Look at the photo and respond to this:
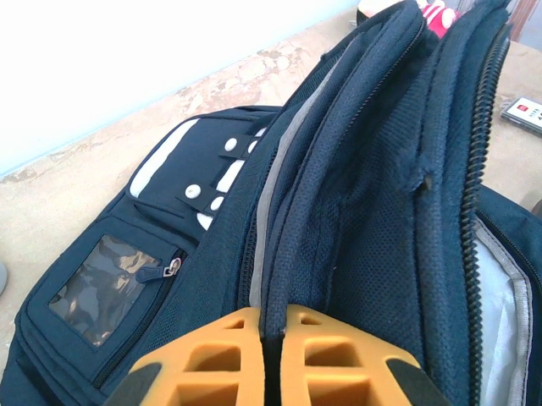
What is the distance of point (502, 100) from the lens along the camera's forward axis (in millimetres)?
493

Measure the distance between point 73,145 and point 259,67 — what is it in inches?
13.10

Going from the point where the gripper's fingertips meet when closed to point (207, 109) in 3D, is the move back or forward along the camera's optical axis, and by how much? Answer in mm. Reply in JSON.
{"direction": "forward", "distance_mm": 432}

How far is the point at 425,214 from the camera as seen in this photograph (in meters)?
0.077

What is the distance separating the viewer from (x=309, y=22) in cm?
68.5

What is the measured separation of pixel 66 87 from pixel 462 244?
1.878 feet

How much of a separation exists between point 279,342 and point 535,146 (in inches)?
20.16

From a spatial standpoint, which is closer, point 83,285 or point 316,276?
point 316,276

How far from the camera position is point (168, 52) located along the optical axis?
545 millimetres

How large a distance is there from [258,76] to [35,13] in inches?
12.57

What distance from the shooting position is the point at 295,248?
0.079 m

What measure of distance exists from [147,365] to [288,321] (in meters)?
0.032

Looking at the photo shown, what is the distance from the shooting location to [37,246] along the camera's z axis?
0.389m

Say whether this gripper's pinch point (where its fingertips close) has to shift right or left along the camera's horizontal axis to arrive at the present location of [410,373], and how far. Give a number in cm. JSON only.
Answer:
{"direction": "right", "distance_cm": 2.3}

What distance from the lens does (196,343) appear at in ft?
0.232

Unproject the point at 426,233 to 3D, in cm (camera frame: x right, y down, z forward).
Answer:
(3.6, 0.7, 7.6)

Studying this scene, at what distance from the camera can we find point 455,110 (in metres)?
0.085

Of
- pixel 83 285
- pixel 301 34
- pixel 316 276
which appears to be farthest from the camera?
pixel 301 34

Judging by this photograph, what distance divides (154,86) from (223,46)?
147 mm

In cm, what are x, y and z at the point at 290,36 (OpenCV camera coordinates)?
(4.5, -32.6, 64.8)

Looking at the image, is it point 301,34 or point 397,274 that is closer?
point 397,274

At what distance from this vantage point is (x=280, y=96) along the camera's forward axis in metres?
0.532

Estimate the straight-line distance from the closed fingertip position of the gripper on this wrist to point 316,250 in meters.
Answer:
0.024

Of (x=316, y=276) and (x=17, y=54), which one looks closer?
(x=316, y=276)

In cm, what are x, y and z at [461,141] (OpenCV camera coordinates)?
(4.8, -1.5, 8.2)

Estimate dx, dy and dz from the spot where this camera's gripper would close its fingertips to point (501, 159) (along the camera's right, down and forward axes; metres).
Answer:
(0.299, -0.091, 0.330)

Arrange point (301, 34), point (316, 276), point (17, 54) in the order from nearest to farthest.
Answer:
point (316, 276) → point (17, 54) → point (301, 34)
